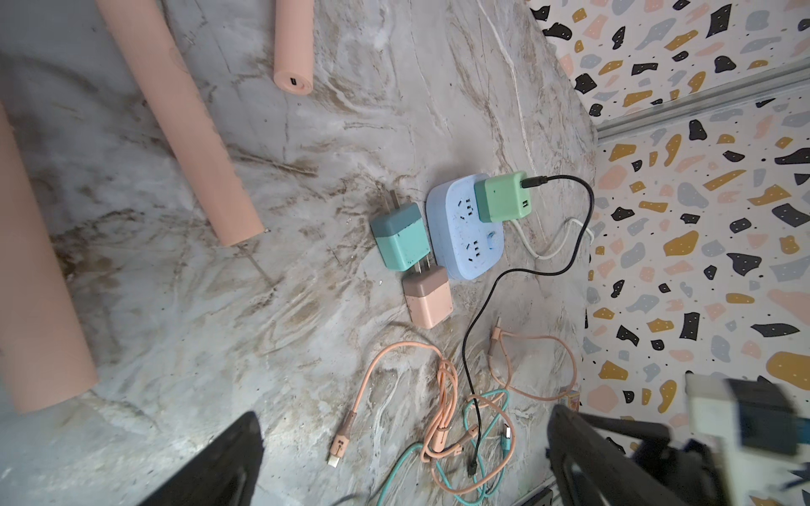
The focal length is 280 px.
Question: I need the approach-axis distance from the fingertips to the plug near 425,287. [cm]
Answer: 15.6 centimetres

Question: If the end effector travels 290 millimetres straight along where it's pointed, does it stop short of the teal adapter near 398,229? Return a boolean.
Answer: False

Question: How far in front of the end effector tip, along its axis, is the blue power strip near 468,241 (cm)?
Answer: 20.6 centimetres

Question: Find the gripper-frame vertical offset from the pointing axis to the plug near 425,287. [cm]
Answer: Down: 4.6 centimetres

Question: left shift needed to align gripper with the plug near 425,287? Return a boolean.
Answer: False

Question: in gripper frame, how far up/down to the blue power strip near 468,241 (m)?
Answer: Down: 0.025 metres

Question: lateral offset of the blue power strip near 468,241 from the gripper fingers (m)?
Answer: Right: 0.070 metres

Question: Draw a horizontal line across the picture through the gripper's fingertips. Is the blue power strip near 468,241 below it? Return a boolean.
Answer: False

